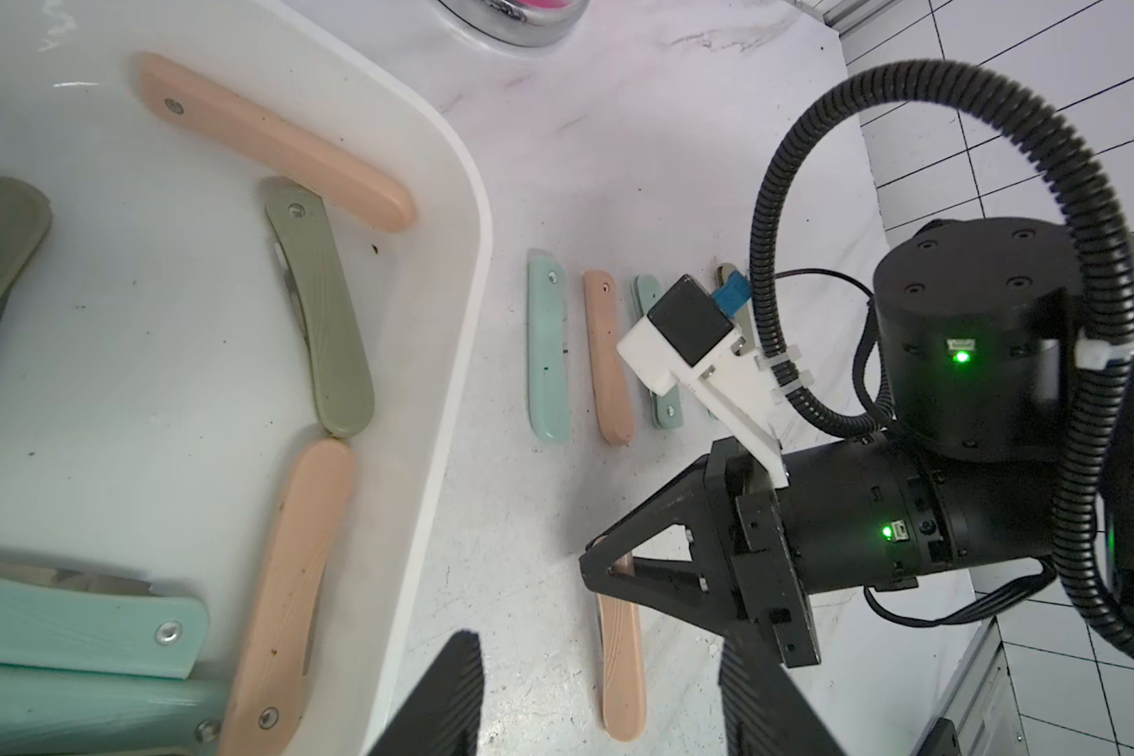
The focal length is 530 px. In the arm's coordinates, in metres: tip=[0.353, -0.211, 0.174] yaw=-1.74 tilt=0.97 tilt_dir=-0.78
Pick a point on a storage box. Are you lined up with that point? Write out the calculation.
Storage box: at (447, 147)
Spot straight below the gripper: (394, 590)
Gap right in the image ≈ 0.006 m
Gap up in the image ≈ 0.149 m
Image right, in the arm's axes = (cos(yaw), sin(yaw)) = (cos(-1.74), sin(-1.74)) = (-0.168, -0.986)
Image up, in the arm's axes = (-sin(yaw), cos(yaw)) = (0.986, -0.168)
Move = gap right * image right + gap up * image up = 0.006 * (-0.168, -0.986) + 0.149 * (0.986, -0.168) = (0.146, -0.031) m
Target = tip + move = (0.353, -0.211) + (0.146, -0.031) = (0.499, -0.242) m
Length of the move = sqrt(0.146^2 + (-0.031)^2) = 0.149 m
Lined up (within 0.02 m)? 0.149 >= 0.02, so no
